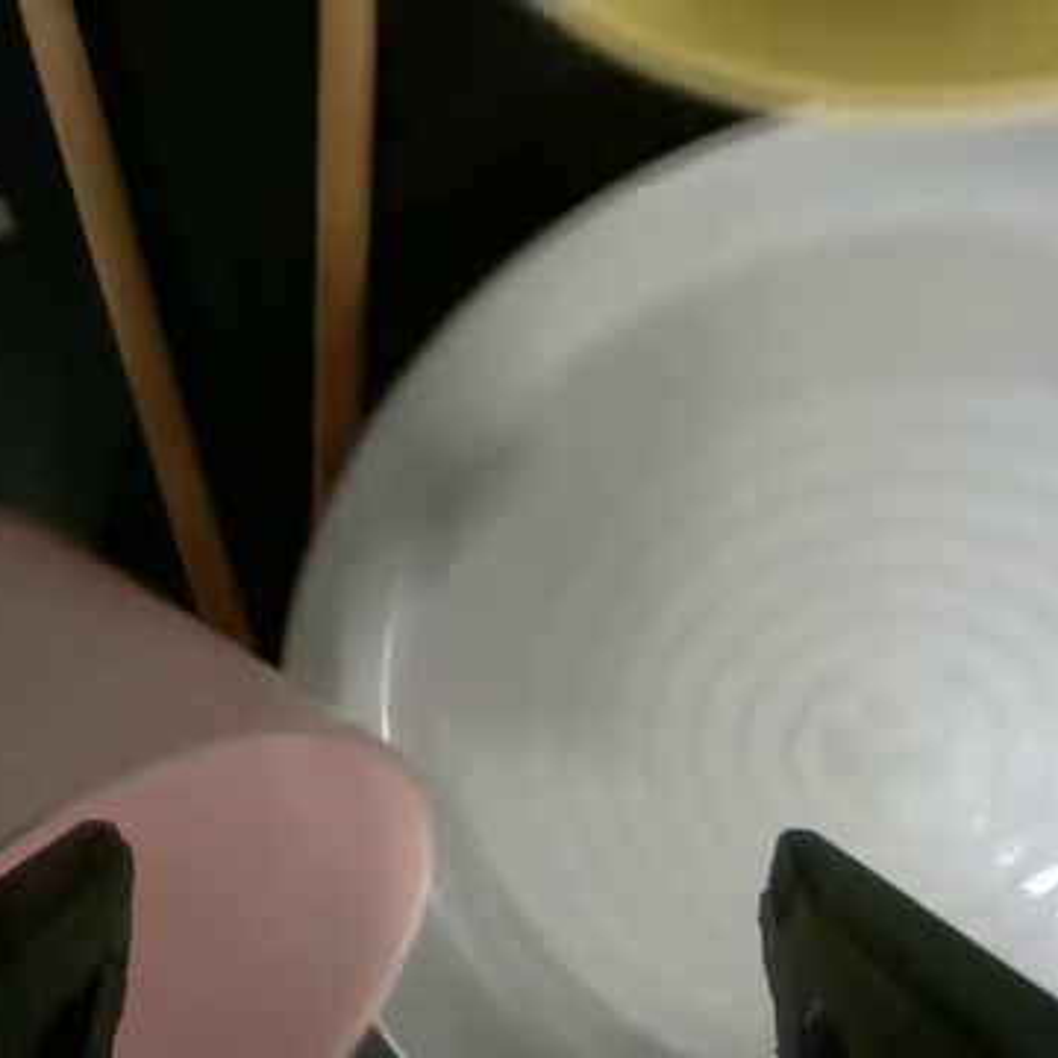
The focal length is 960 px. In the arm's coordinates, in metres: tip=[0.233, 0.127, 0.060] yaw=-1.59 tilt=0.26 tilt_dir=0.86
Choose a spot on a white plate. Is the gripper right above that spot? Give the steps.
White plate: pixel (856, 539)
Where the gripper would land: (522, 639)
Error right in the image: about 0.049 m
Error up in the image: about 0.021 m
Image right, in the arm's axes = (cos(yaw), sin(yaw)) = (cos(-1.59), sin(-1.59)) = (-0.019, -1.000)
Image up, in the arm's axes = (-sin(yaw), cos(yaw)) = (1.000, -0.019)
Move = error right * image right + error up * image up = 0.049 * (-0.019, -1.000) + 0.021 * (1.000, -0.019) = (0.020, -0.049) m
Goal = tip + move = (0.233, 0.127) + (0.020, -0.049) = (0.253, 0.078) m
Length of the move = sqrt(0.020^2 + (-0.049)^2) = 0.053 m
Lined up (within 0.02 m)? 0.053 >= 0.02, so no
